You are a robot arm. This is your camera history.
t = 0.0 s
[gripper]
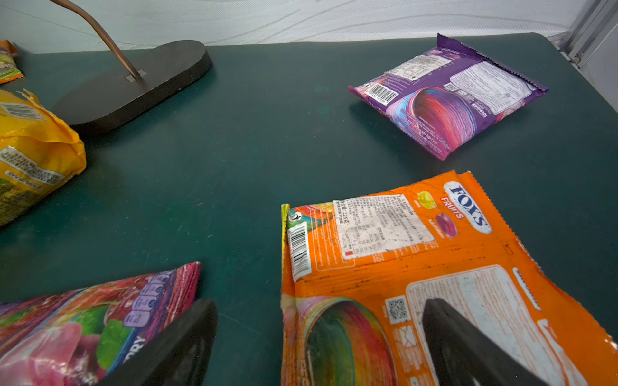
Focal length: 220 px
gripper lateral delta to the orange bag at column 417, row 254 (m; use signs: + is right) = 0.065
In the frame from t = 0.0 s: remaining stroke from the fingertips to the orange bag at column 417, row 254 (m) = 0.046
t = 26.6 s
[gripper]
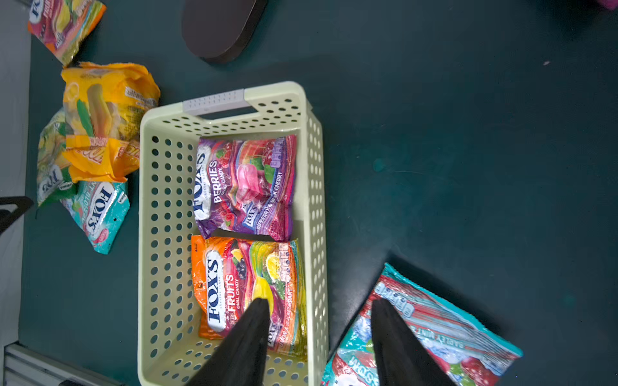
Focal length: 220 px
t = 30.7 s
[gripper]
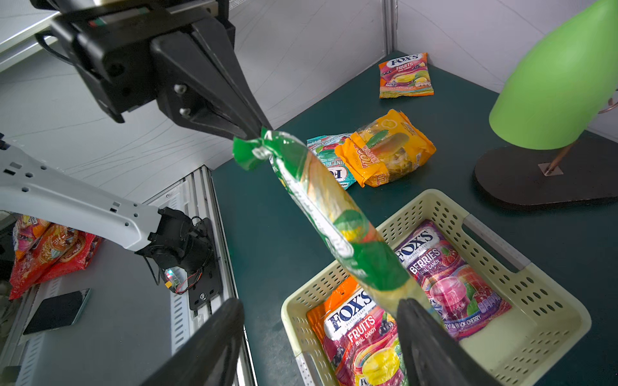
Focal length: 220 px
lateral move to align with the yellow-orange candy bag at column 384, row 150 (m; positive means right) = 0.140
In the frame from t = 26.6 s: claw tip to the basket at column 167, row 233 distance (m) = 0.261
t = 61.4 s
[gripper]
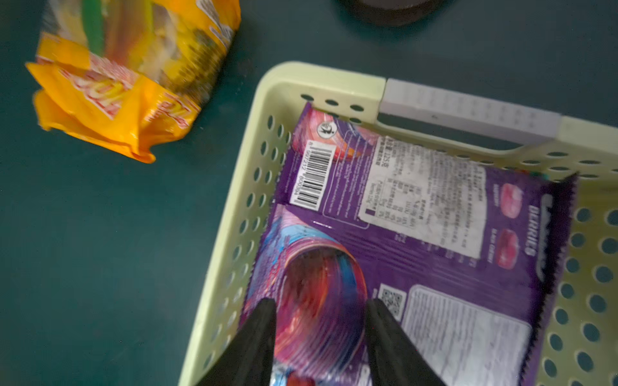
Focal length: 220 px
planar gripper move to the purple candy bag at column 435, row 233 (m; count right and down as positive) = 0.060, -0.019
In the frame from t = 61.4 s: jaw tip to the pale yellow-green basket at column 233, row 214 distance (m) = 0.064
